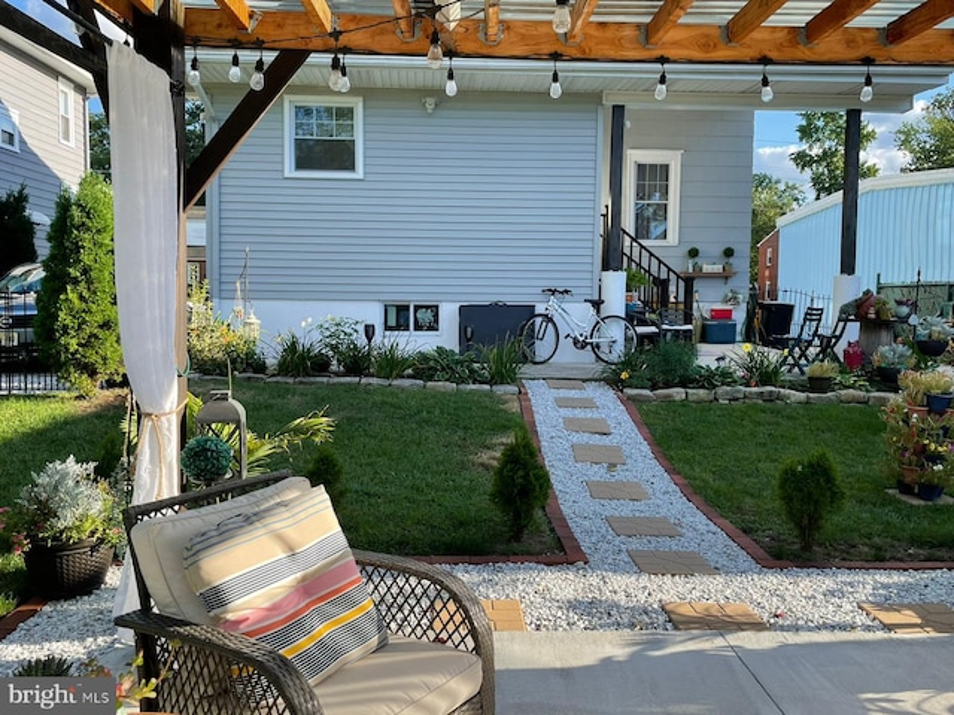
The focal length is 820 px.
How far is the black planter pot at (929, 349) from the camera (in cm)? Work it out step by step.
Opposite edges: (914, 345), (948, 345)
True span ≈ 38.6 cm
Apparent span = 948 − 914 = 34 px
Depth = focal length × true span ÷ apparent span = 820 × 38.6 ÷ 34 = 930.9 cm
